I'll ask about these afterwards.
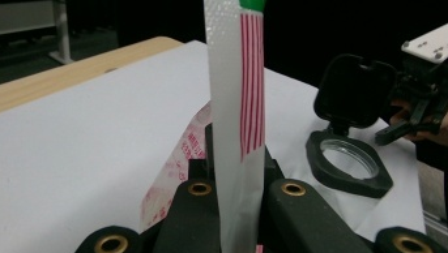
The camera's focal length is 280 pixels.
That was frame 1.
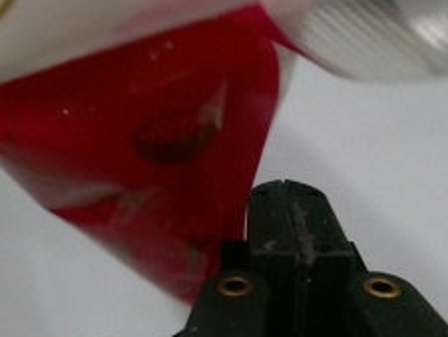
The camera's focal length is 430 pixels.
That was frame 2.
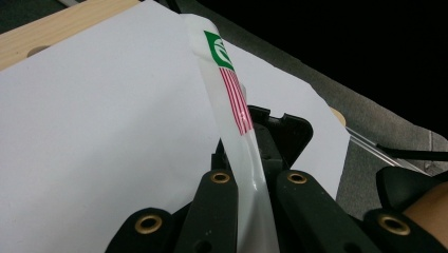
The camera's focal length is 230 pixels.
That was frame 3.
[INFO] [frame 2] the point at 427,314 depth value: 0.06 m.
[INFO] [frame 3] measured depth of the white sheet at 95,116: 0.32 m.
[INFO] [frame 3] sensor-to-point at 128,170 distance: 0.29 m.
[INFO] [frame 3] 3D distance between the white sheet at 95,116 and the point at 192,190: 0.17 m.
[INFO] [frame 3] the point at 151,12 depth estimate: 0.48 m.
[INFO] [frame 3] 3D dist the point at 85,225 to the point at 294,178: 0.26 m.
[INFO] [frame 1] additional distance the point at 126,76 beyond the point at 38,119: 0.13 m.
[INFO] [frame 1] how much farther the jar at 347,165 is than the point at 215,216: 0.23 m.
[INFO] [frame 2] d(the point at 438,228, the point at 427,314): 0.23 m.
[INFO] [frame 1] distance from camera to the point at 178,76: 0.53 m.
